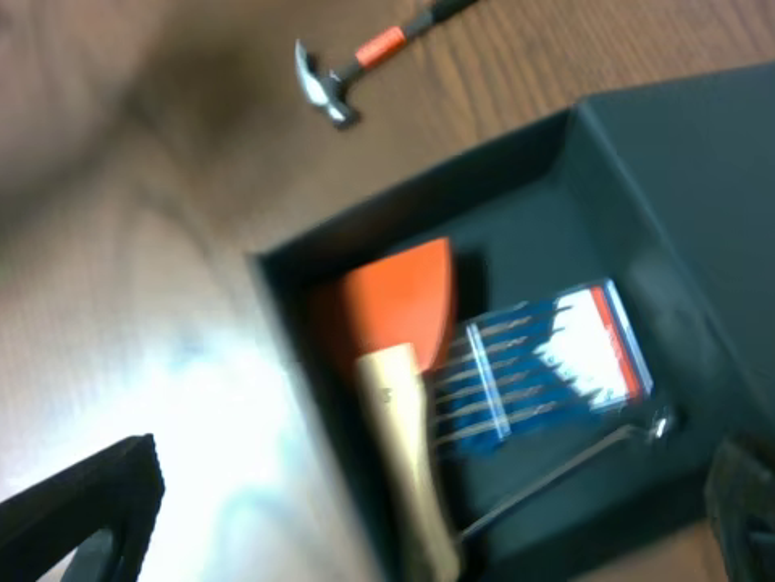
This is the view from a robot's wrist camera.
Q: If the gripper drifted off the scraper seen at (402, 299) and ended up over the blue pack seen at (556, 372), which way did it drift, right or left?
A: right
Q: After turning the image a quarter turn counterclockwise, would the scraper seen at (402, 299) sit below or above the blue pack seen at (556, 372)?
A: below
